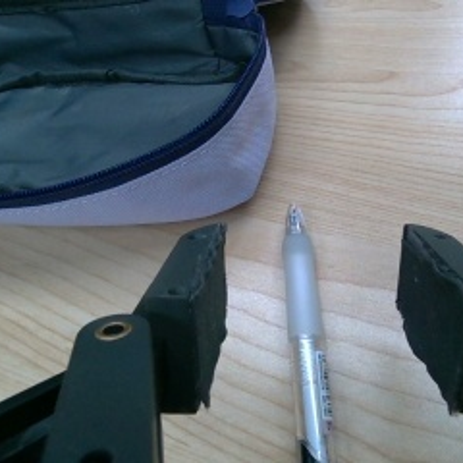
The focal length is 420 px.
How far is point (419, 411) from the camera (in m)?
0.127
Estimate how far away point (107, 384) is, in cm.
5.7
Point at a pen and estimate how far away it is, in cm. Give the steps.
Position in the image: (303, 319)
Opposite edges: (288, 335), (322, 332)
Apparent size = sqrt((322 - 288)^2 + (335 - 332)^2) = 34 px
True size: about 1.2 cm
Distance = focal length * true size / apparent size = 420 * 1.2 / 34 = 14.8 cm
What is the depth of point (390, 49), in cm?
21.2
